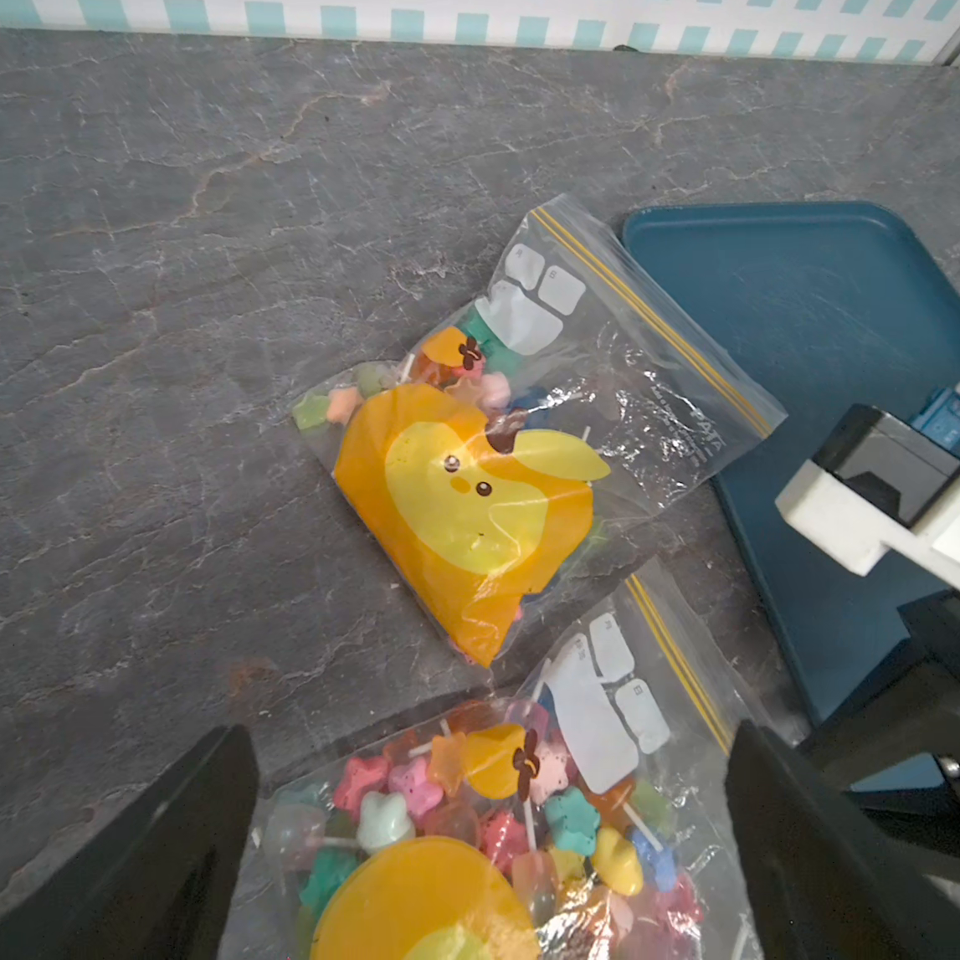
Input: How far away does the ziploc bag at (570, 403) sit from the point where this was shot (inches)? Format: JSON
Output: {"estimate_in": 11.4}
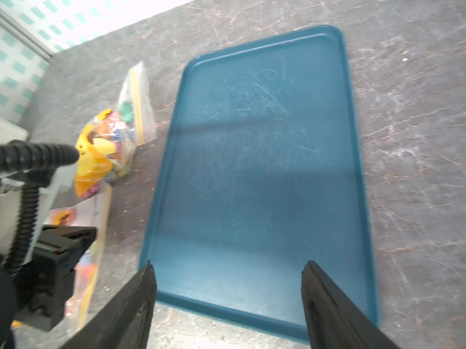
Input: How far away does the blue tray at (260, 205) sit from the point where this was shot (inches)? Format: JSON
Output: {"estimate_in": 9.8}
